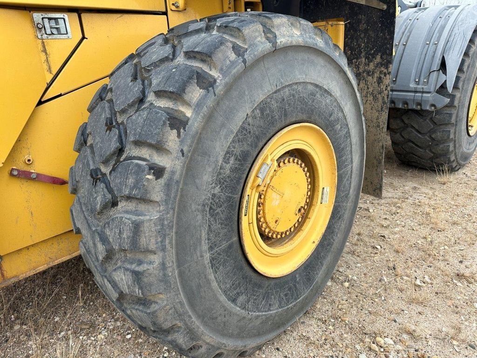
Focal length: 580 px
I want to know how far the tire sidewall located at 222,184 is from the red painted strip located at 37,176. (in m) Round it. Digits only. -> 0.9
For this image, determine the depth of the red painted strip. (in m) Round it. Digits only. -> 2.7
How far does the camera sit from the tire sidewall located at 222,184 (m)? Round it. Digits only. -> 2.5
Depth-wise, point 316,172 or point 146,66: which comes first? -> point 146,66
